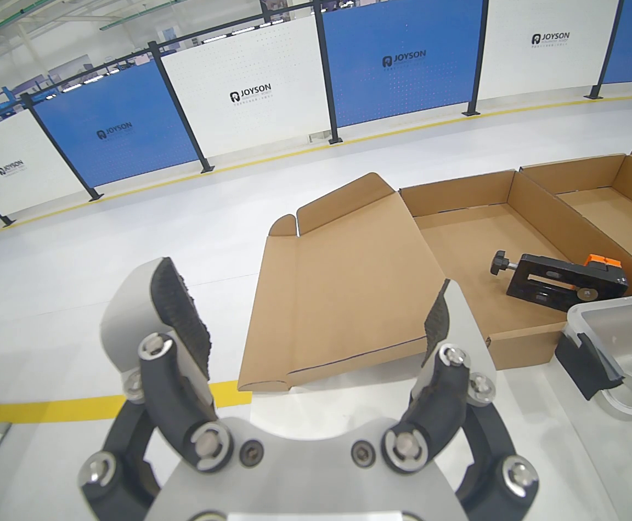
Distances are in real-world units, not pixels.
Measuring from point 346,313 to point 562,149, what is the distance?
244.3cm

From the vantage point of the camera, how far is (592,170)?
1.488ft

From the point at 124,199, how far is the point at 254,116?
62.00 inches

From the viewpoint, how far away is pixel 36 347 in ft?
4.229

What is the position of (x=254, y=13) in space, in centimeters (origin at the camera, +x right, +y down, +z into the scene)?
(-58.8, -235.7, 242.5)

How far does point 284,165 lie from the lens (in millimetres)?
2396

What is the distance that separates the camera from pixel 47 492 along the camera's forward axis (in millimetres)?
759

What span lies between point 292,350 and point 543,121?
10.176 feet

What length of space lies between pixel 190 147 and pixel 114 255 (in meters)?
1.472

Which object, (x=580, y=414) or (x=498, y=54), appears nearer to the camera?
(x=580, y=414)

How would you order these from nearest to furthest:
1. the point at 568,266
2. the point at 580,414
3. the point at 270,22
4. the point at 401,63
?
the point at 580,414 < the point at 568,266 < the point at 270,22 < the point at 401,63

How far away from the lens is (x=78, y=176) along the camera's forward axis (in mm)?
2801

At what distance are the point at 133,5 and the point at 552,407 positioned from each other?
3.780 m

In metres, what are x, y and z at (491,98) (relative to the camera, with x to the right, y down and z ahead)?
(1.853, -1.709, 2.741)

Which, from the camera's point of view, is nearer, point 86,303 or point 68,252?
point 86,303

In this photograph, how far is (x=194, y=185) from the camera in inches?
97.67

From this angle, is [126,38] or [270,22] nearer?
[270,22]

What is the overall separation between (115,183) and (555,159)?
415.2 cm

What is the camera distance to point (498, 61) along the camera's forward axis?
97.02 inches

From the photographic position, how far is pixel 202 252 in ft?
5.328

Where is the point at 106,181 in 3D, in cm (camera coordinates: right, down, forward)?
(-240.4, -91.2, 286.7)

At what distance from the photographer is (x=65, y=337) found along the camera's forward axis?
4.304 feet

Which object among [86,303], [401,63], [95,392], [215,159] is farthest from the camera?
[215,159]
